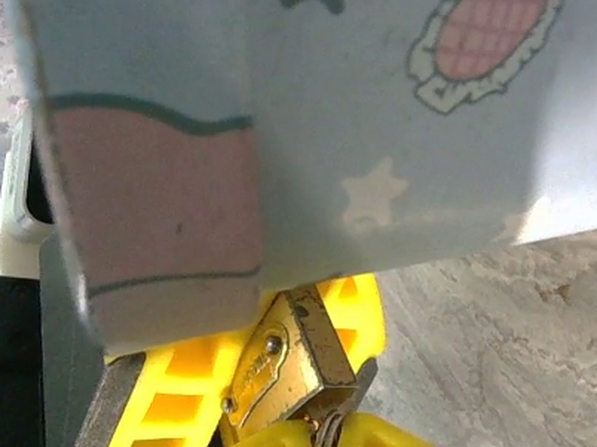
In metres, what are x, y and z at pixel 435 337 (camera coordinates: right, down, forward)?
(0.045, 0.037, 0.188)

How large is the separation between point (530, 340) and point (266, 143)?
0.110 meters

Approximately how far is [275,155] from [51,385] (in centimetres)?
8.4

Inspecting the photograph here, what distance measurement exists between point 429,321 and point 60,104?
0.540 feet

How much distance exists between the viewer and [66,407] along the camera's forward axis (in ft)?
0.335

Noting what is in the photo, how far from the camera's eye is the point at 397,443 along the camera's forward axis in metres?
0.080

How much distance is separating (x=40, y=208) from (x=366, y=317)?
0.099 m

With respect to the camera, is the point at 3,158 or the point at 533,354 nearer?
the point at 533,354

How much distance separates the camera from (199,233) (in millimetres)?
53

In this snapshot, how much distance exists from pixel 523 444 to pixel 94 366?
11.5 cm

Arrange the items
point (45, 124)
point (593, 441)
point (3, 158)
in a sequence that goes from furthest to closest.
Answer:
point (3, 158), point (593, 441), point (45, 124)

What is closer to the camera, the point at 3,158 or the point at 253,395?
the point at 253,395

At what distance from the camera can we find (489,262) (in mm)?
146

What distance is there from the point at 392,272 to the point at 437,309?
0.032m

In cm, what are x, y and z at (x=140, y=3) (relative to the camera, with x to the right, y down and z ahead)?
(-1.1, -1.6, 4.2)

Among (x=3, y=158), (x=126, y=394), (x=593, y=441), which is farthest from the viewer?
(x=3, y=158)

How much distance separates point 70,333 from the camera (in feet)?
0.349

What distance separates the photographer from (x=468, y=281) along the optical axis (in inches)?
6.22

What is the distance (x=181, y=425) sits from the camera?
0.341ft

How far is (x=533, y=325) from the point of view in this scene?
0.134 m

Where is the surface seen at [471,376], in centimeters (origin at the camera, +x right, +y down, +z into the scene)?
(5.2, 4.6, 17.1)

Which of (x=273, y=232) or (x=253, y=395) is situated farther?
(x=253, y=395)

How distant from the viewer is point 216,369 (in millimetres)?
101
